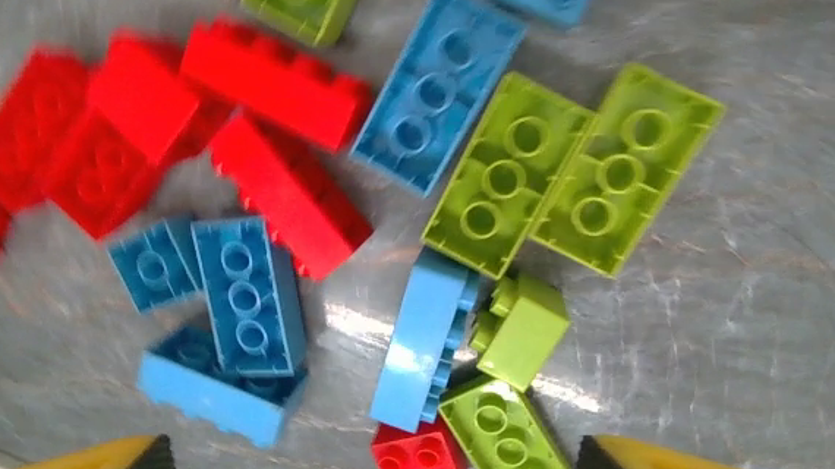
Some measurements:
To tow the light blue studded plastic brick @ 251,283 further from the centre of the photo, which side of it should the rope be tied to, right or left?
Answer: left
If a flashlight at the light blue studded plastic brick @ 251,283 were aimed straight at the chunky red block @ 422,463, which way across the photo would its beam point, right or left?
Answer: right
